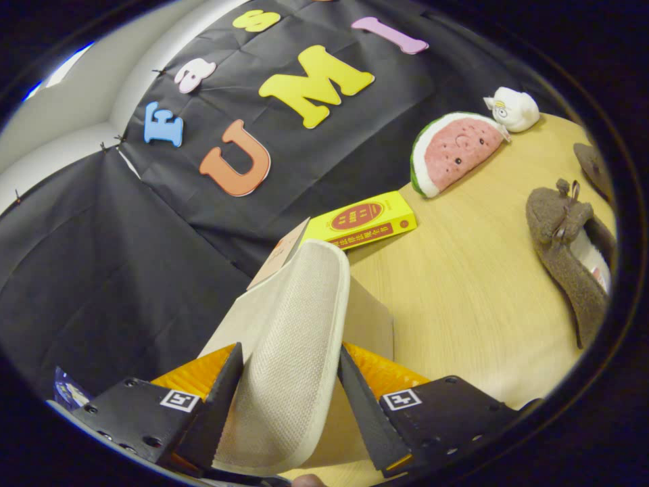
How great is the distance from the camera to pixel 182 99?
0.622 meters

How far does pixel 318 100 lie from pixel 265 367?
0.857 metres

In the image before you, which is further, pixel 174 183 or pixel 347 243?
pixel 174 183

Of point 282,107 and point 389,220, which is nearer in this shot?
point 389,220

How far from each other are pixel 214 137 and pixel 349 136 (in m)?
0.566

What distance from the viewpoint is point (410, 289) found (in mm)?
329

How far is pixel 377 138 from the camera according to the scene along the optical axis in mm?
676

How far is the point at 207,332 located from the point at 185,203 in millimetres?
707

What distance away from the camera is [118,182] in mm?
696

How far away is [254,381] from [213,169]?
38.27 inches

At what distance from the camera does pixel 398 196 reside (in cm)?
53.7

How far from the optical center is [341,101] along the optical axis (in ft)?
2.029

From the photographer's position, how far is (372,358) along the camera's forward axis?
11.5cm

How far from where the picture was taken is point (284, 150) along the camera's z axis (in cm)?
75.4

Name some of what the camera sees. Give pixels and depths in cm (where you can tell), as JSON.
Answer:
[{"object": "shoe", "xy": [290, 337], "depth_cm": 12.6}, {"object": "small white plush", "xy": [513, 109]}, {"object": "flat yellow carton", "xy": [368, 220], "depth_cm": 48.5}, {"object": "watermelon-slice plush", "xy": [455, 152], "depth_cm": 38.3}, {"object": "tan storage box", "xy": [373, 316]}, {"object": "wooden table", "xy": [466, 304], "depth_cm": 22.3}]

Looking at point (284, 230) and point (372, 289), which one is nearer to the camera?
point (372, 289)

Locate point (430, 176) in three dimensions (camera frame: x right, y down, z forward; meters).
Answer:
(0.247, -0.173, 0.435)

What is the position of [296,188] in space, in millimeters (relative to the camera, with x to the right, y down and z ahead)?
(-106, -249, 829)
